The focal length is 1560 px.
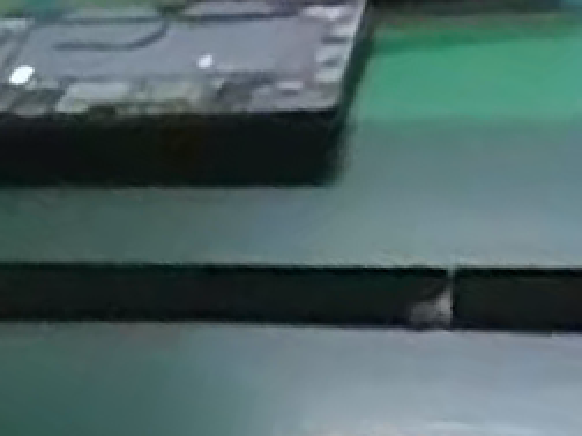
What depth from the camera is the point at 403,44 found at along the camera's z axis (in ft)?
3.314

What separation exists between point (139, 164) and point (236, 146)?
0.065m

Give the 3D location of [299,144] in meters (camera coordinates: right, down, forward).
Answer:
(0.004, -0.041, 0.882)

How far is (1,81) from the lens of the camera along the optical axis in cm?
94.7

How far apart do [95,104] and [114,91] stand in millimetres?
19

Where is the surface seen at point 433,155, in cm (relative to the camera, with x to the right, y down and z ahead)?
(9.1, -4.0, 102.0)

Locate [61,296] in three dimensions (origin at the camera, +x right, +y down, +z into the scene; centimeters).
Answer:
(-11.7, 4.0, 79.3)

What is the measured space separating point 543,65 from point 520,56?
1.6 centimetres

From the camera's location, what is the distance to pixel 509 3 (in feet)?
3.428

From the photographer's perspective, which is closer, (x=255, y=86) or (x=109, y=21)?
(x=255, y=86)

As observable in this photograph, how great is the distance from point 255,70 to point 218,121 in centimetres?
6.2

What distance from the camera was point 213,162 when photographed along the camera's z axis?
91.2 centimetres

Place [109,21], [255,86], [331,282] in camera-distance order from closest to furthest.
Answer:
[331,282]
[255,86]
[109,21]

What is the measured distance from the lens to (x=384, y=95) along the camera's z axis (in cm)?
100.5

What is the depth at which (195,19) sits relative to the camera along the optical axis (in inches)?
38.88

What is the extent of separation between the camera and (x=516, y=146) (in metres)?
1.036

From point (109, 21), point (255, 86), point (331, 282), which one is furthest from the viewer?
point (109, 21)

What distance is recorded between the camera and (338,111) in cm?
87.2

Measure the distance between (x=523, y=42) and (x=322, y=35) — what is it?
0.155 metres

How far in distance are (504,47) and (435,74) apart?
51mm

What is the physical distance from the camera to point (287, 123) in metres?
0.873

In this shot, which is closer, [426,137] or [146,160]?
[146,160]
